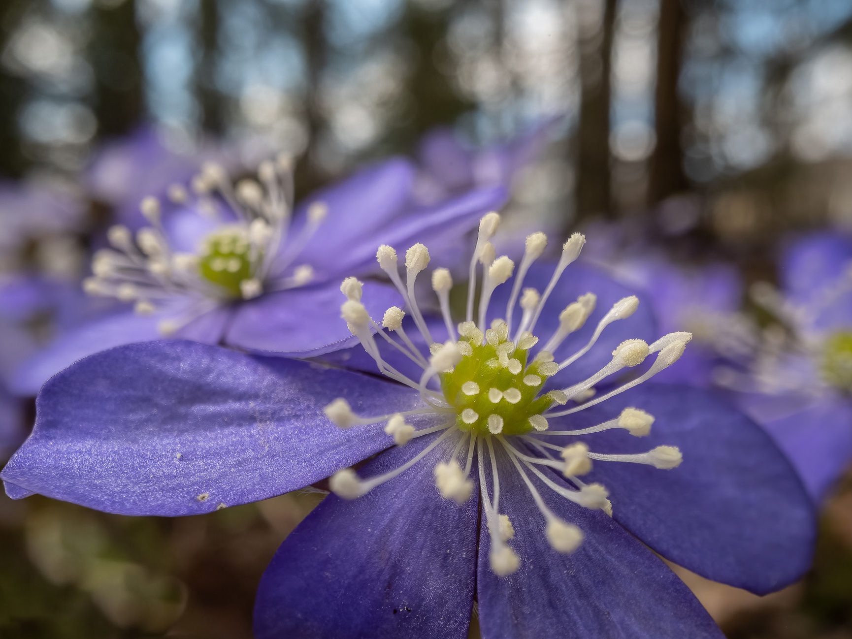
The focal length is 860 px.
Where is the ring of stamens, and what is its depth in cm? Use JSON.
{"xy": [502, 389], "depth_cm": 2.9}
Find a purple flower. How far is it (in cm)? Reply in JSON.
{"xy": [251, 262], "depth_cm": 4.0}
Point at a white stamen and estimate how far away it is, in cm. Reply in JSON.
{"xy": [647, 458], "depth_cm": 2.7}
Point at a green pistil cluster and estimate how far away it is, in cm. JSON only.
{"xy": [498, 382], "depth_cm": 2.9}
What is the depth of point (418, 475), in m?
0.028
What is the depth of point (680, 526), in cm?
2.9
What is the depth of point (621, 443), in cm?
3.0
